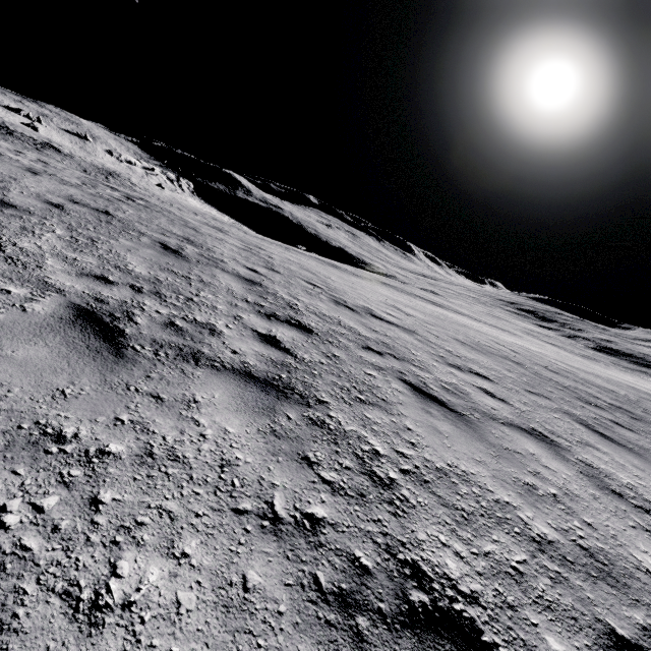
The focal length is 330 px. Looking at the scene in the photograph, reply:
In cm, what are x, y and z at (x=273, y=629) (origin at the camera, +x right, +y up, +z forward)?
(-23, -135, 144)

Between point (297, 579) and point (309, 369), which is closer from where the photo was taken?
point (297, 579)

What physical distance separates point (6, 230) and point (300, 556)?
222 inches

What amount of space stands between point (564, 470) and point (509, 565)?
2.41 metres

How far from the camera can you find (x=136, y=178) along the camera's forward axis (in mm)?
60344

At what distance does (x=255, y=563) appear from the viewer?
167 cm

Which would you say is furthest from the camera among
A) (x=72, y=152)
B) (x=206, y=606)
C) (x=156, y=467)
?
(x=72, y=152)

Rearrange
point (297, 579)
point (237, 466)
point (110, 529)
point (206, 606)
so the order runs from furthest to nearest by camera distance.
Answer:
point (237, 466)
point (297, 579)
point (110, 529)
point (206, 606)

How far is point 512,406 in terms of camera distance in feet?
18.7

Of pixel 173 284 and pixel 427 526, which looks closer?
pixel 427 526

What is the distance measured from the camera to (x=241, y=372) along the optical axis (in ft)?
11.0

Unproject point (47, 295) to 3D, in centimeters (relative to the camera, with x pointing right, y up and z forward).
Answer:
(-282, 30, 330)

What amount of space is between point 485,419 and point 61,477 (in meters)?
4.72

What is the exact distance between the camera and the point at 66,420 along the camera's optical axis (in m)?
2.03

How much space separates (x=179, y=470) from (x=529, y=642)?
223cm

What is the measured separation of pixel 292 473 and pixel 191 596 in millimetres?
972

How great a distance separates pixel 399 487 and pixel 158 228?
832cm

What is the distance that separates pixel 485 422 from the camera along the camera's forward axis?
452 centimetres

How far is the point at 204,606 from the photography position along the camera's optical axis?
1.42 metres

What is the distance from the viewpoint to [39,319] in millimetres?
2877

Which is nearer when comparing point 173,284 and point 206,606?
point 206,606

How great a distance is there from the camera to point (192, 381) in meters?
2.89

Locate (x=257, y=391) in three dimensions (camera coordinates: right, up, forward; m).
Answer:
(-0.65, -0.64, 3.15)
